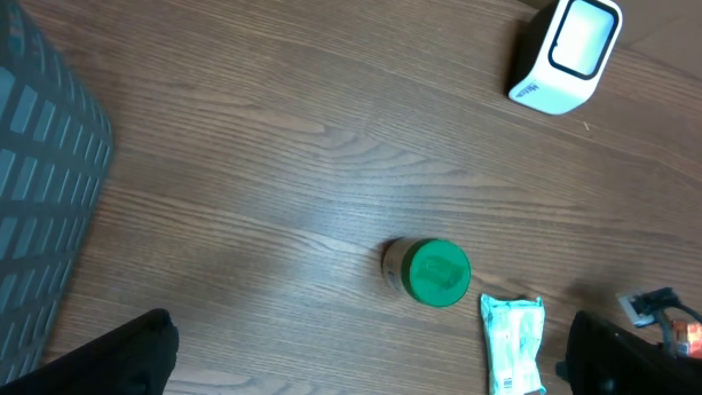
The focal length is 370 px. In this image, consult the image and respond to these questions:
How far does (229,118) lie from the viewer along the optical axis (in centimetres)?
40.9

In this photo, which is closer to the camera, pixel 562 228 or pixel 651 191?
pixel 562 228

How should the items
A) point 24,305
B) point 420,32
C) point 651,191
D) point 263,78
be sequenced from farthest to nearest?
point 651,191, point 420,32, point 263,78, point 24,305

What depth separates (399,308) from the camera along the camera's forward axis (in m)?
0.433

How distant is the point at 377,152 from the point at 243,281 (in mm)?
209

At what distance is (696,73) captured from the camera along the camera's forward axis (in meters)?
0.571

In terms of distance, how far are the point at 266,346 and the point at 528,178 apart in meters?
0.385

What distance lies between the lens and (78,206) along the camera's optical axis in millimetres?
329

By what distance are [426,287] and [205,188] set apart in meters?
0.250

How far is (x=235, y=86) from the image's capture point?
16.27 inches

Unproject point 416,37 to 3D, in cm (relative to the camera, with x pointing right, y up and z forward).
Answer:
(8.2, 20.2, 46.7)

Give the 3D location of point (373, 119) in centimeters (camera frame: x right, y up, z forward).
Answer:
(2.8, 9.3, 44.6)

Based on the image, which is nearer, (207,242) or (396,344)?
(207,242)

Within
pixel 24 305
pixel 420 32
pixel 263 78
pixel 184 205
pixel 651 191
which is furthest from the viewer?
pixel 651 191

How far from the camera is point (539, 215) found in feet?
1.596

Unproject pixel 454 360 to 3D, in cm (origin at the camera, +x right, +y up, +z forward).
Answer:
(12.4, -19.6, 44.3)

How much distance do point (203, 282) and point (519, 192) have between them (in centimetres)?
39.7

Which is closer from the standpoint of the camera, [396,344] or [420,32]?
[396,344]

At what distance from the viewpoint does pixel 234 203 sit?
0.403m

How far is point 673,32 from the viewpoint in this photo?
0.566 m

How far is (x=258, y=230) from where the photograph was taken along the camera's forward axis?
406 millimetres

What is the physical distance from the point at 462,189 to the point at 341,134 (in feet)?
0.542

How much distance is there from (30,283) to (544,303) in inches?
21.13
